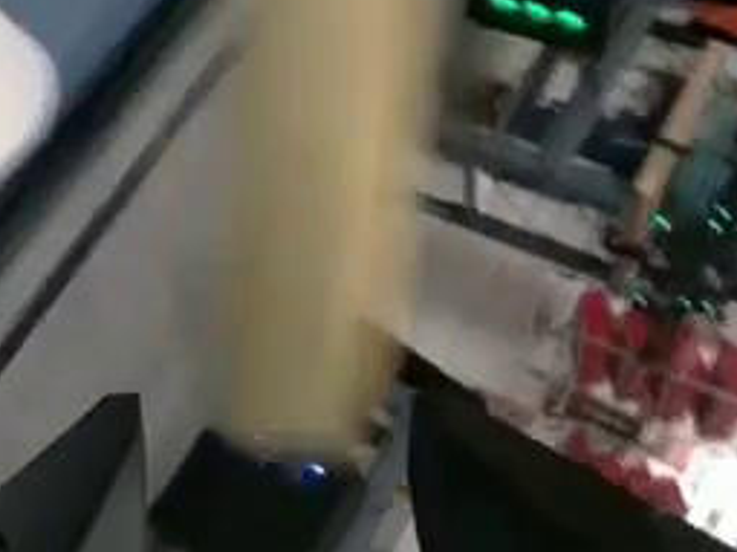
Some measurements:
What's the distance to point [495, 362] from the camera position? Approximately 4.46 meters.
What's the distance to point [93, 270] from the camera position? Approximately 1.94 meters.
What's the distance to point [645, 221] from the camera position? Approximately 3.39 meters.
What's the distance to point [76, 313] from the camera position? Approximately 1.95 meters.
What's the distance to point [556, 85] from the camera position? Approximately 3.72 meters.
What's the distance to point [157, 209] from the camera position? Approximately 2.08 meters.
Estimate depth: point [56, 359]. Point [56, 359] sits about 1.95 meters away.
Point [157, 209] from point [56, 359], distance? The distance is about 0.41 meters.
